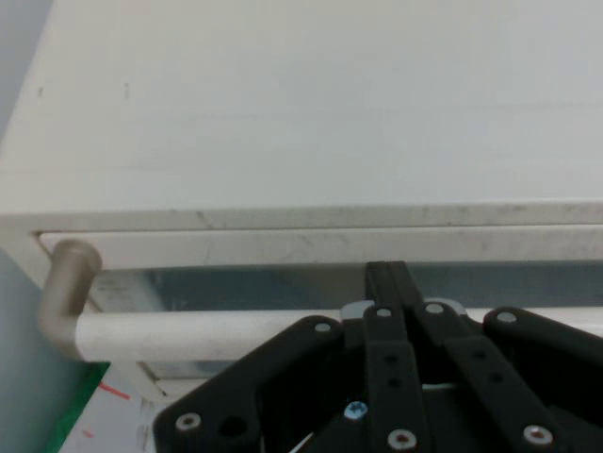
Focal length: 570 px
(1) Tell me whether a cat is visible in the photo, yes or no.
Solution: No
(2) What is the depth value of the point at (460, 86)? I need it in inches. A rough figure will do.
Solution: 11
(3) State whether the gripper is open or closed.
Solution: Closed, or nearly so
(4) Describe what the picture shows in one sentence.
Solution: A black robotic gripper is at a pale horizontal bar handle on the front of a white appliance or cabinet with a dark panel behind the bar.
